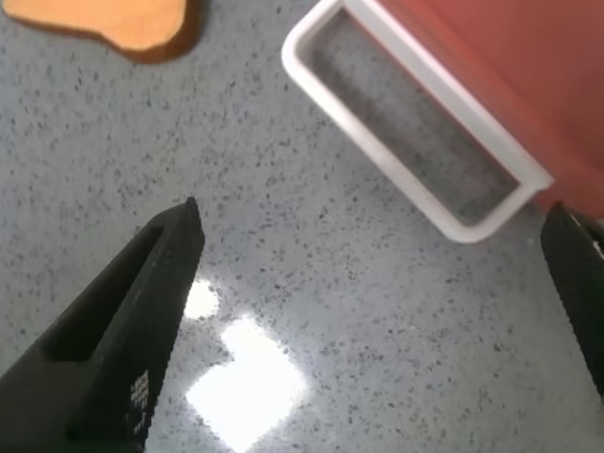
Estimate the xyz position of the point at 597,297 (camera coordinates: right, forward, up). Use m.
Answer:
(0.062, 0.095, -0.015)

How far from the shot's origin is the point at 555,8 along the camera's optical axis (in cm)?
20.6

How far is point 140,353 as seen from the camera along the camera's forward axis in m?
0.093

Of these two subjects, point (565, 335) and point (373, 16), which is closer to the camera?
point (373, 16)

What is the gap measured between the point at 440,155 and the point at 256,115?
0.381ft

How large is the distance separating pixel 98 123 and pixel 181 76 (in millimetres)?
61

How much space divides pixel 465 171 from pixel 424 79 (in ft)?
0.217

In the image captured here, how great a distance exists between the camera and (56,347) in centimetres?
8.4

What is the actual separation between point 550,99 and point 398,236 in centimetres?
11.7

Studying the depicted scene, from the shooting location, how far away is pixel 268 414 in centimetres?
29.6

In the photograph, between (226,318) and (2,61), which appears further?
(2,61)

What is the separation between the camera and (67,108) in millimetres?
315

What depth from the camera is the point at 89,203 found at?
1.024 ft

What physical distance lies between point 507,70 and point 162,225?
168 millimetres

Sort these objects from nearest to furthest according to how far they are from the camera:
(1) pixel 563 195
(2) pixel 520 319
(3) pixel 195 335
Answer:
(1) pixel 563 195 < (2) pixel 520 319 < (3) pixel 195 335

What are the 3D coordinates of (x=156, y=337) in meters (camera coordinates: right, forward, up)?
(-0.030, 0.101, -0.023)

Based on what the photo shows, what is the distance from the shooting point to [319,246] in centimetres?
29.3

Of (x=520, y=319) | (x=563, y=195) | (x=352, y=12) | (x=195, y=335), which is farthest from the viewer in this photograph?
(x=195, y=335)

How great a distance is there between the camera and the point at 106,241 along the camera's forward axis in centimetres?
31.0

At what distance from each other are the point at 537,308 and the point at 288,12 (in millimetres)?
238

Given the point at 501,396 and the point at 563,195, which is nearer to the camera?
the point at 563,195

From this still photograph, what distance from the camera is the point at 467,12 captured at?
208mm

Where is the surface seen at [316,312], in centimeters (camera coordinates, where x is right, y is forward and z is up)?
(0.9, 29.3, -5.3)
